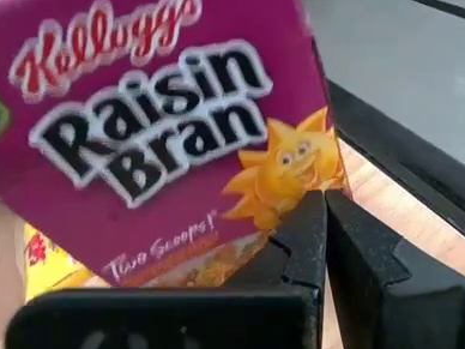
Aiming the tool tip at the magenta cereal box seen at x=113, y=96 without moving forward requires 4.5 centimeters to the left and 3.6 centimeters up.
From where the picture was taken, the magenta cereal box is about 7.8 centimeters away.
